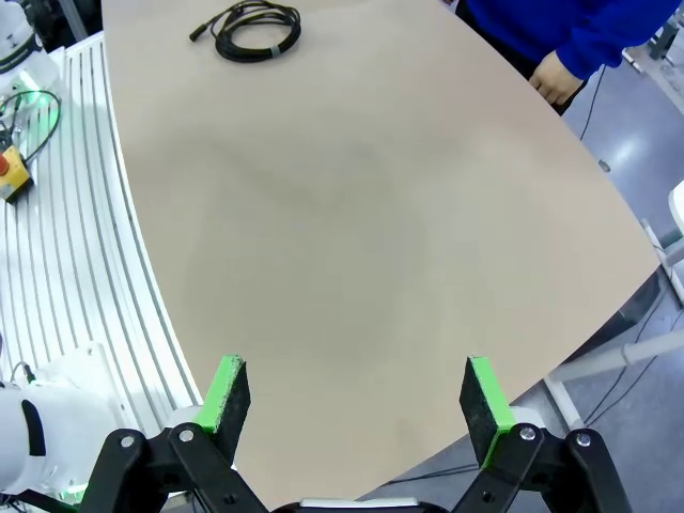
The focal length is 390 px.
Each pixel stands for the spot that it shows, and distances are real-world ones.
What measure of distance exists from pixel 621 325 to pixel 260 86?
1.111m

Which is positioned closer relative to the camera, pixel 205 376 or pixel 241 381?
pixel 241 381

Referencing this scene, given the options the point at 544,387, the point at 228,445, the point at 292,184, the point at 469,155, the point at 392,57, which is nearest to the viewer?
the point at 228,445

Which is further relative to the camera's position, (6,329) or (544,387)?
(544,387)

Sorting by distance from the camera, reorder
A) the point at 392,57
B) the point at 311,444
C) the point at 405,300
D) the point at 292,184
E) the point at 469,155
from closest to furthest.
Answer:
the point at 311,444 < the point at 405,300 < the point at 292,184 < the point at 469,155 < the point at 392,57

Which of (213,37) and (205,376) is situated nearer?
(205,376)

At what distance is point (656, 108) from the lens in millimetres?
1908

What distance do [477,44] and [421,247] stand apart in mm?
406

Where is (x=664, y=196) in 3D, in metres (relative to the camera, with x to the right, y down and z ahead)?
(1.770, -0.380, 1.606)

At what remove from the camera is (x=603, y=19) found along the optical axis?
450mm

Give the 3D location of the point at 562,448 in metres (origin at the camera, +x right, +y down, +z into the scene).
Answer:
(0.065, 0.054, 0.094)

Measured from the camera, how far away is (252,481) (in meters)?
0.311

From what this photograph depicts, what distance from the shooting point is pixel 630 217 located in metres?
0.448

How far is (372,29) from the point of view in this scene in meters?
0.546

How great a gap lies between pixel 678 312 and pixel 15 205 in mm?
2373

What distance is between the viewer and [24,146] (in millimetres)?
606

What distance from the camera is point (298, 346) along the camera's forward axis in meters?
0.361

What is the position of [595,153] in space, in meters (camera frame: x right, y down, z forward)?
(1.300, -0.574, 1.657)

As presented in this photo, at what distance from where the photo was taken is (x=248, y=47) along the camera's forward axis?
20.12 inches

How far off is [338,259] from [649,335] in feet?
5.381

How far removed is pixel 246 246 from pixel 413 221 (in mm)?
179

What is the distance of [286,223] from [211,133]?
0.163 metres

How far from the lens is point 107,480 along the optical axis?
7.6 centimetres
